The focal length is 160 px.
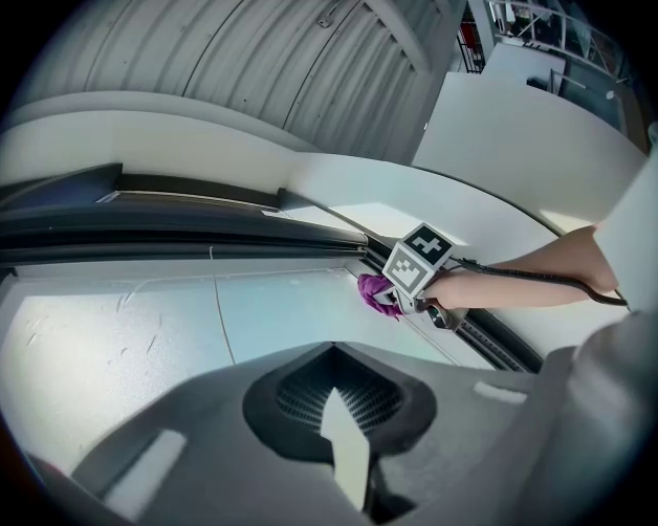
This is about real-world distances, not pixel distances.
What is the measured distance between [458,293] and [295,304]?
25.6cm

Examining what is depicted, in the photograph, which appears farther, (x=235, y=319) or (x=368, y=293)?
(x=368, y=293)

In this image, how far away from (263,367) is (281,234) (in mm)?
247

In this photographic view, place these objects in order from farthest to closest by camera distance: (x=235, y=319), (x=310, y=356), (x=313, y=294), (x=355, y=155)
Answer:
(x=355, y=155)
(x=313, y=294)
(x=235, y=319)
(x=310, y=356)

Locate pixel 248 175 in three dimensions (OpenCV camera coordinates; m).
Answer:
(-0.459, -0.500, 0.786)

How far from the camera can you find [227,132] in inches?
23.52

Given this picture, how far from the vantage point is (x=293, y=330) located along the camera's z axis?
223 millimetres

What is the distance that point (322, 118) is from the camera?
106.4 cm

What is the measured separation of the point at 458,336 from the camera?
26.9 cm

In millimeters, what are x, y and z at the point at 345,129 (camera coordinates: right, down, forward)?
(145, -1275, 1239)

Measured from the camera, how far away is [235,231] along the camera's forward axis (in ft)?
0.736

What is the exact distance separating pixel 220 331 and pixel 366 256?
0.388 metres

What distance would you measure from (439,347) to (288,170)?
112.0 cm

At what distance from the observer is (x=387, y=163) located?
1.529ft

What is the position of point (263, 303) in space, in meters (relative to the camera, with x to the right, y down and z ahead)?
(-0.109, 0.067, 0.247)

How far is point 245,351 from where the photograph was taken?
16.5 cm

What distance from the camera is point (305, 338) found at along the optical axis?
0.217m

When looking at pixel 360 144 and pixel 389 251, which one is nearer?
pixel 389 251

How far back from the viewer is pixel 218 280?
0.804 feet

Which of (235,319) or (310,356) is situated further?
(235,319)

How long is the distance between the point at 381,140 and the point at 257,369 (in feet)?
7.271

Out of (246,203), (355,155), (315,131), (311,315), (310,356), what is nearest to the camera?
(310,356)

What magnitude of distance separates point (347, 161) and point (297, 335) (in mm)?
660
